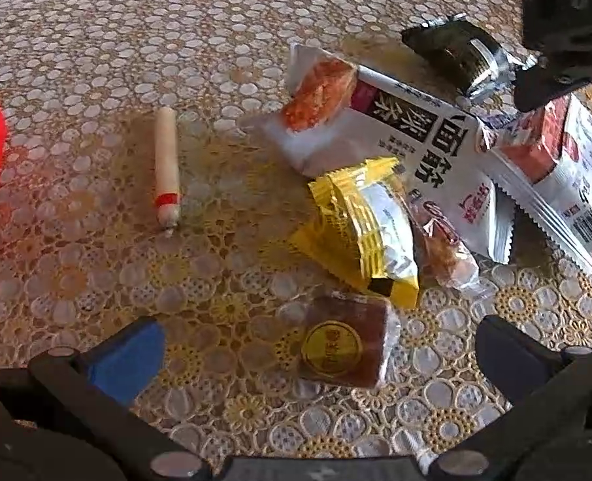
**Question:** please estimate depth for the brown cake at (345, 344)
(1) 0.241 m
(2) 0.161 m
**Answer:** 2

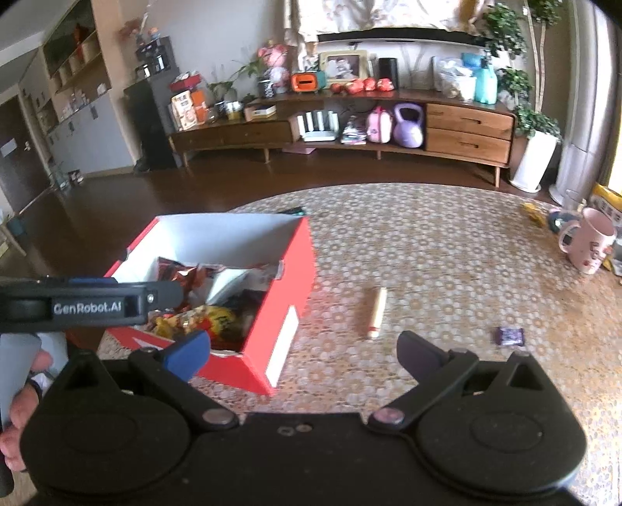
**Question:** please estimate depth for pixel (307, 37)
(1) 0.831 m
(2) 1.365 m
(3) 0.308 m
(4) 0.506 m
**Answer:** 2

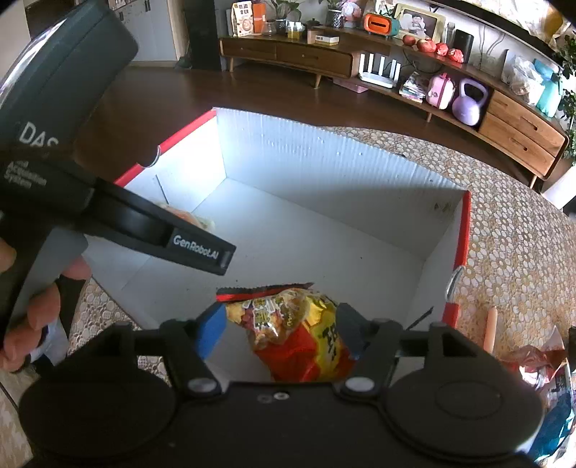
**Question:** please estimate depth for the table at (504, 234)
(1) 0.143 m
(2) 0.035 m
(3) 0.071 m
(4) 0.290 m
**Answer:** 4

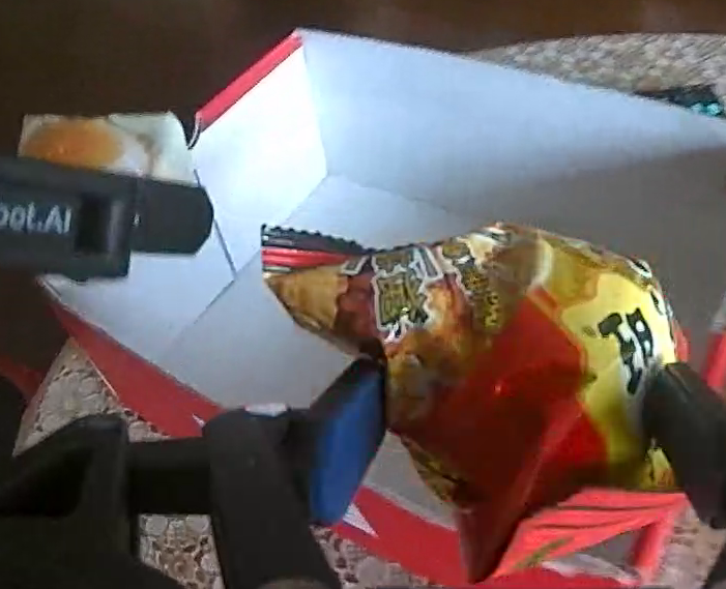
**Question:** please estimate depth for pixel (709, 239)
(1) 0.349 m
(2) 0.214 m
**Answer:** 1

